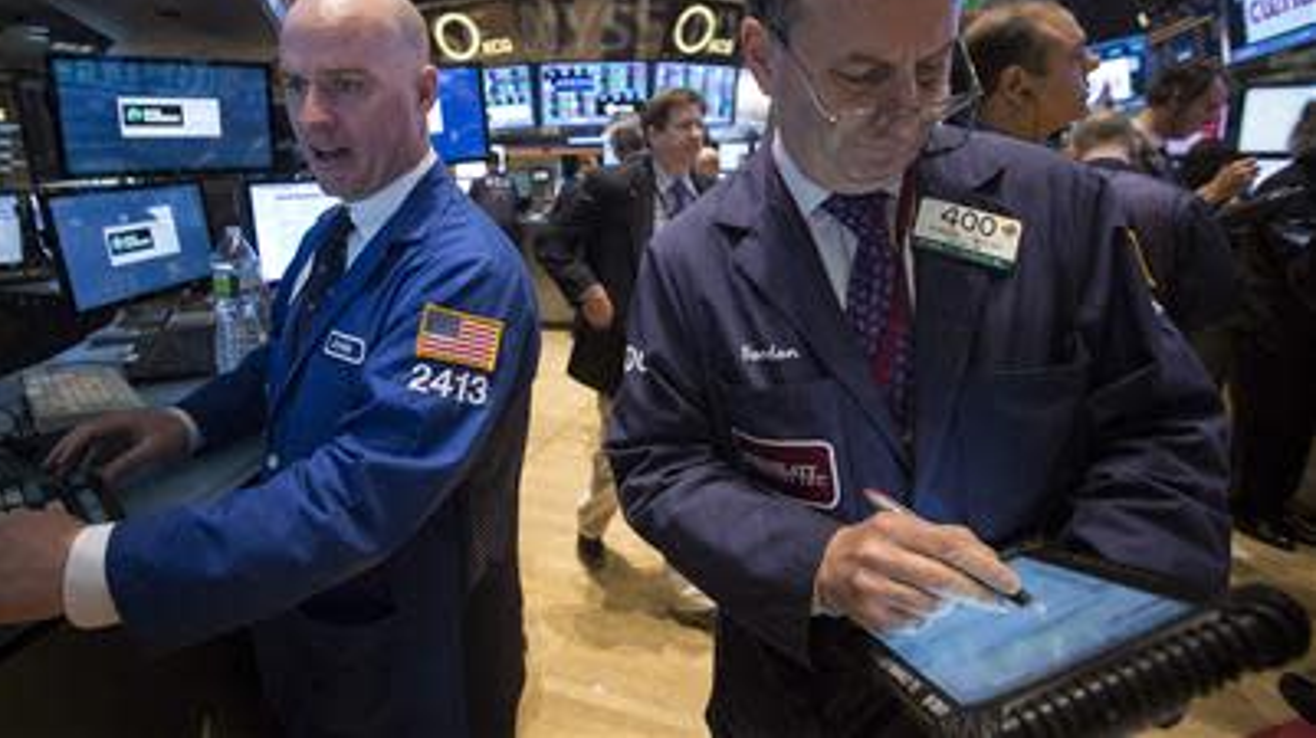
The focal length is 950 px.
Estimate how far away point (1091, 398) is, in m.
0.715
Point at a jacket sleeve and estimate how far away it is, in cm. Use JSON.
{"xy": [336, 477], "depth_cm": 78.9}
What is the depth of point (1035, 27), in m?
1.430
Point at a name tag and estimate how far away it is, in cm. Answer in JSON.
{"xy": [966, 234], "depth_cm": 74.8}
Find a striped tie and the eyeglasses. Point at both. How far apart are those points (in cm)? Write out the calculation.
Striped tie: at (877, 300), depth ≈ 77.1 cm
Eyeglasses: at (891, 109), depth ≈ 72.8 cm
Offset in the image plane ≈ 14.9 cm
Depth offset = 77.1 - 72.8 = 4.3 cm
Distance = √(offset in the image plane² + depth offset²) = √(14.9² + 4.3²) = 15.5 cm
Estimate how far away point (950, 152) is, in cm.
80.0
